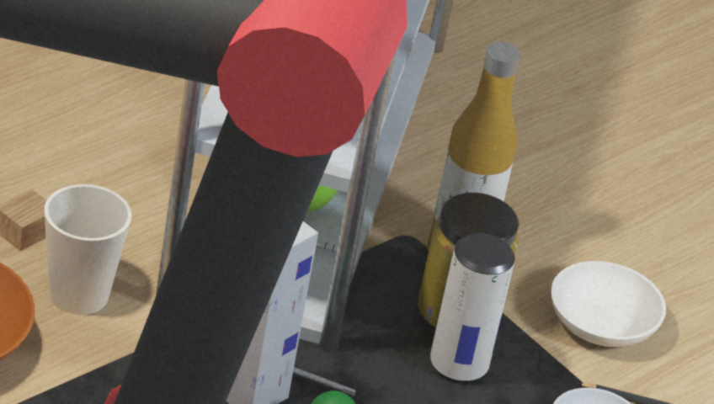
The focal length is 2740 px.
the cup at <83, 245> depth (from camera) (feet) = 7.7
camera range to the can at <472, 306> (feet) = 7.7
the bowl at <607, 303> z distance from camera (feet) = 8.3
straight-line distance the point at <702, 387> to the block at <23, 220> (feet) = 2.1
measured depth of the point at <28, 208> (feet) = 8.1
the point at <28, 208> distance from the can at <472, 306> (feet) = 1.4
